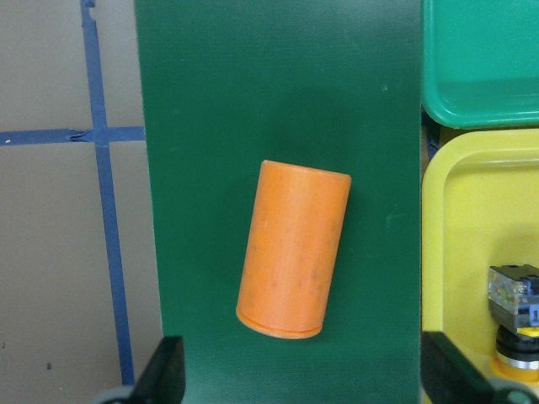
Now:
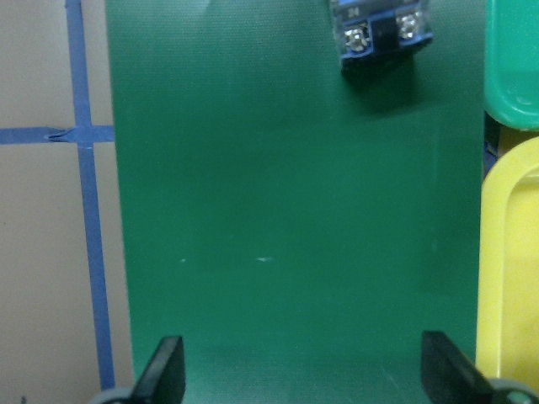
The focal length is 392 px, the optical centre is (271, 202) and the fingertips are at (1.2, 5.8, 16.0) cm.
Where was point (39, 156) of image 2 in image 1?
[61, 154]
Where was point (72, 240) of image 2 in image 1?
[92, 225]
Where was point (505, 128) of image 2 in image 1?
[443, 127]
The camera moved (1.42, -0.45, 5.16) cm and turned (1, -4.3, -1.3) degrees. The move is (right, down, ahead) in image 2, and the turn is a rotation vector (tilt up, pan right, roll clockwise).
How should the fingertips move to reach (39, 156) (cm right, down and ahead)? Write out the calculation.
Same point in image 1: (61, 154)
Lens distortion: small
Without the rotation = (61, 154) rotated by (-1, 4.3, 1.3) degrees = (99, 158)
Parallax in x = 99 - 39 = 60 px
Pixels from centre = 99 - 271 = -172 px
Depth = (focal length * move right - pixels from centre * move ahead) / parallax = (392 * 1.42 - (-172) * 5.16) / 60 = (556.64 - (-887.52)) / 60 = 1444.16 / 60 = 24.1 cm
Right of the camera = (x - centre x) * depth / focal length = (39 - 271) * 24.1 / 392 = -14.3 cm
Down from the camera = (y - centre y) * depth / focal length = (156 - 202) * 24.1 / 392 = -2.8 cm
Offset = (right, down, depth) - fingertips = (-14.3, -2.8, 24.1) - (1.2, 5.8, 16.0) = (-15.5, -8.6, 8.1) cm
Between the fingers? no
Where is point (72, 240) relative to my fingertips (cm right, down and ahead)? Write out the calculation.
Same point in image 1: (92, 225)
Lens distortion: small
Without the rotation = (92, 225) rotated by (-1, 4.3, 1.3) degrees = (126, 227)
Parallax in x = 126 - 72 = 54 px
Pixels from centre = 126 - 271 = -145 px
Depth = (focal length * move right - pixels from centre * move ahead) / parallax = (392 * 1.42 - (-145) * 5.16) / 54 = (556.64 - (-748.2)) / 54 = 1304.84 / 54 = 24.2 cm
Right of the camera = (x - centre x) * depth / focal length = (72 - 271) * 24.2 / 392 = -12.3 cm
Down from the camera = (y - centre y) * depth / focal length = (240 - 202) * 24.2 / 392 = 2.3 cm
Offset = (right, down, depth) - fingertips = (-12.3, 2.3, 24.2) - (1.2, 5.8, 16.0) = (-13.5, -3.5, 8.2) cm
Between the fingers? no
